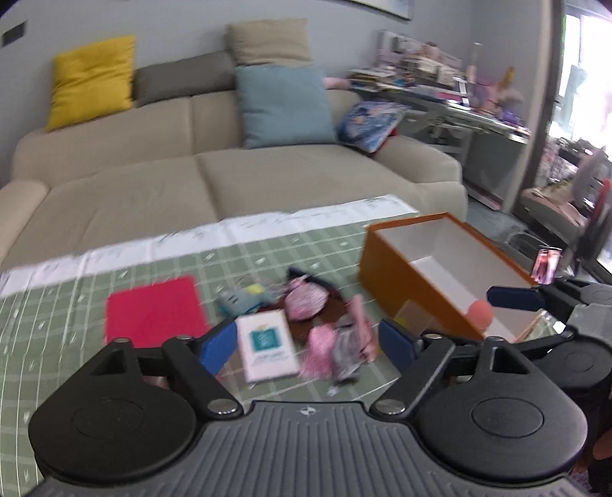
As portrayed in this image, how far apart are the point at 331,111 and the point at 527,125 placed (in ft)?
5.020

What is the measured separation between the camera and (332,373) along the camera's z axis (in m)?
0.355

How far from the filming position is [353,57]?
144.2 cm

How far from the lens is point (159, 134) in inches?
41.83

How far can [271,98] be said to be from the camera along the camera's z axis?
3.683ft

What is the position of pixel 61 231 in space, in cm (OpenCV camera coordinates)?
(-70.1, -6.6, 59.0)

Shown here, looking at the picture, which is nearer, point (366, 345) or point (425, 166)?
point (366, 345)

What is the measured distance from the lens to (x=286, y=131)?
1.154 m

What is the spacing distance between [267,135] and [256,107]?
0.147 m

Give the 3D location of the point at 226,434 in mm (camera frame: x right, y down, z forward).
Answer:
(-16, 37, 48)

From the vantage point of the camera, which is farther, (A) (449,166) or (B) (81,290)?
(A) (449,166)

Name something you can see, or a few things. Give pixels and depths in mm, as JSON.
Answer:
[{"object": "coral ball", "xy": [480, 314], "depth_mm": 405}]

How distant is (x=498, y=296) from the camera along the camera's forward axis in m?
0.192

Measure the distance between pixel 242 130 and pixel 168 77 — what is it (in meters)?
0.458

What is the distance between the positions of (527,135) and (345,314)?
2060mm

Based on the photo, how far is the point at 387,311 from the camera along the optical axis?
0.452 metres

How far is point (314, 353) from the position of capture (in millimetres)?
366
